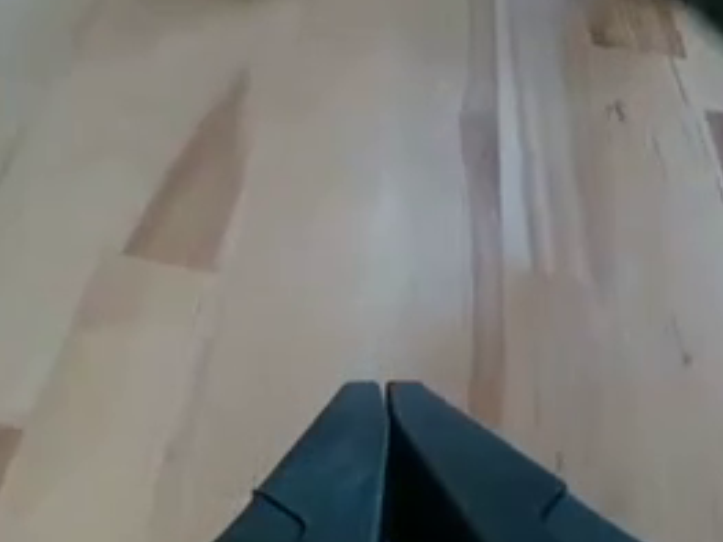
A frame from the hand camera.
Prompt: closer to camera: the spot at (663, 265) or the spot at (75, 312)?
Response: The spot at (75, 312)

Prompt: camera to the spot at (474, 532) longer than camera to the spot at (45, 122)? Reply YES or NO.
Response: NO

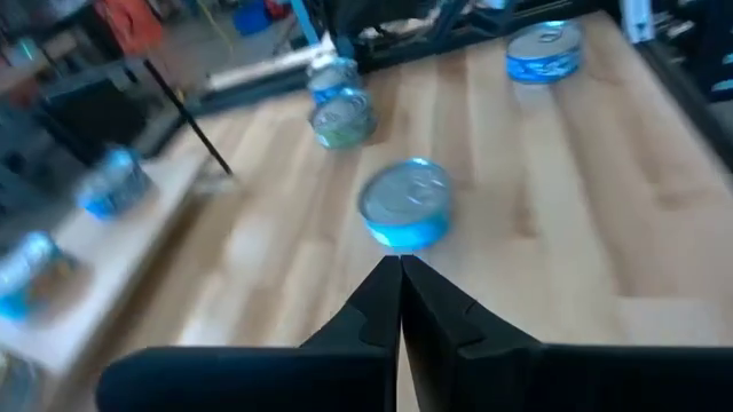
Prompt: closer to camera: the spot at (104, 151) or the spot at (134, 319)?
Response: The spot at (134, 319)

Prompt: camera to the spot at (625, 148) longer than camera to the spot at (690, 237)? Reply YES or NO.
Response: YES

